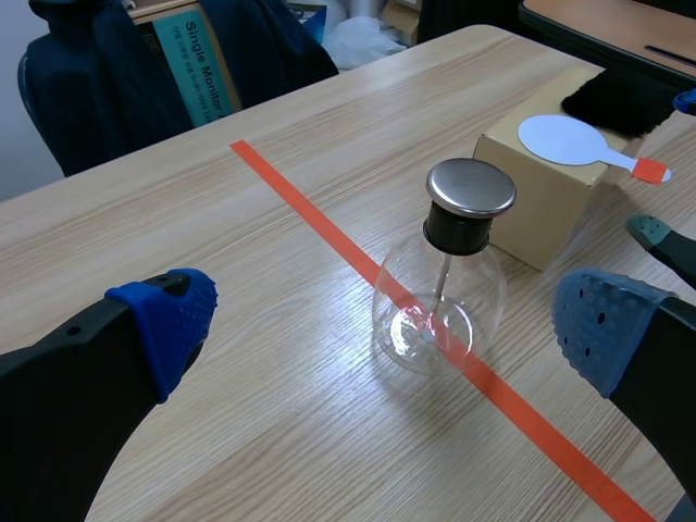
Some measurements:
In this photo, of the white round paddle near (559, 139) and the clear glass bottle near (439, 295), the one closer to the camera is the clear glass bottle.
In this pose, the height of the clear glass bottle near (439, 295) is 15.3 centimeters.
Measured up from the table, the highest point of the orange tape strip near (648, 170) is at 10.5 centimeters.
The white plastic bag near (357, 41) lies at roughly 222.2 centimeters from the camera.
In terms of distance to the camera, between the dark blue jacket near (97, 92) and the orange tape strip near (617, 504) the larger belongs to the dark blue jacket.
